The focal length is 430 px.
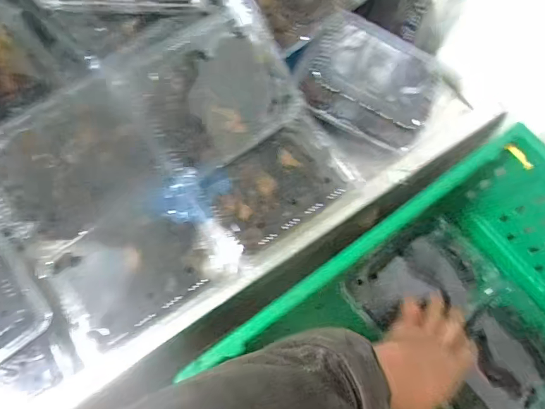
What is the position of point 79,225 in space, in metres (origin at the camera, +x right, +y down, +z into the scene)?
(-0.200, 0.022, 0.438)

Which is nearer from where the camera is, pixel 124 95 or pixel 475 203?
pixel 124 95

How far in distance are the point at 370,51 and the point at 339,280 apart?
0.883ft

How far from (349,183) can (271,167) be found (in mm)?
91

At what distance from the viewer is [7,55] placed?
417 mm

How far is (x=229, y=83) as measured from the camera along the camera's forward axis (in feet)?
1.51

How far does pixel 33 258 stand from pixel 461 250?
19.69 inches

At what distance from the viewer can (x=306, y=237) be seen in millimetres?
469

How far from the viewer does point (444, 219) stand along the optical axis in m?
0.56

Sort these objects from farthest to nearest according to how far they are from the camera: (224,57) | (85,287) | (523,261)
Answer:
(523,261)
(224,57)
(85,287)

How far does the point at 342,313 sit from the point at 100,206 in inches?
12.03

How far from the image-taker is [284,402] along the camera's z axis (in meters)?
0.24

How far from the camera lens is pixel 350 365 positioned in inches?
11.21

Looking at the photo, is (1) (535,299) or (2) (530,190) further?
(1) (535,299)

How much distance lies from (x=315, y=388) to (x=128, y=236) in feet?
0.91

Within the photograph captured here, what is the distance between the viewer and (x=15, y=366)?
15.18 inches

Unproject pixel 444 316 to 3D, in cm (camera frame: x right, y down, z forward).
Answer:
(18.0, 11.8, 44.9)

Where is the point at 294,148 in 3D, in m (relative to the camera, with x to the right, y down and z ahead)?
(0.025, -0.063, 0.490)

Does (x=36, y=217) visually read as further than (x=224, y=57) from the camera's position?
No

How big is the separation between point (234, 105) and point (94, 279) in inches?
8.96

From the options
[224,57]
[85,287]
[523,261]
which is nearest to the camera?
[85,287]

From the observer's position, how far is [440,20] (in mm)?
527

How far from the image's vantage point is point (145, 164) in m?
0.46
